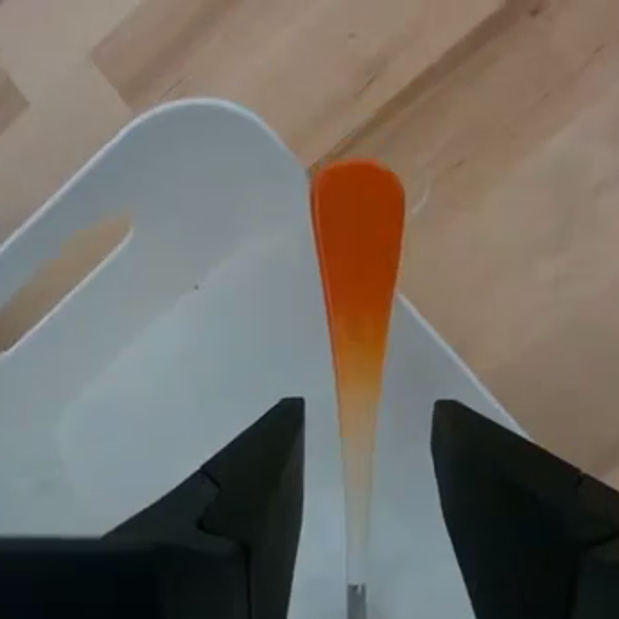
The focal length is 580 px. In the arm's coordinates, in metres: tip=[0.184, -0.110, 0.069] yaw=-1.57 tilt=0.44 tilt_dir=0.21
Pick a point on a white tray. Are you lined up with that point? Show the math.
White tray: pixel (69, 413)
Spot straight below the gripper: (379, 406)
Offset right in the image ~ -0.112 m
Offset up in the image ~ -0.003 m
Image right, in the arm's axes = (cos(yaw), sin(yaw)) = (cos(-1.57), sin(-1.57)) = (0.001, -1.000)
Image up, in the arm's axes = (-sin(yaw), cos(yaw)) = (1.000, 0.001)
Move = offset right * image right + offset up * image up = -0.112 * (0.001, -1.000) + (-0.003) * (1.000, 0.001) = (-0.003, 0.112) m
New position = tip + move = (0.184, -0.110) + (-0.003, 0.112) = (0.181, 0.002) m
Length of the move = sqrt((-0.003)**2 + 0.112**2) = 0.112 m
Lined up (within 0.02 m)? 0.112 >= 0.02, so no
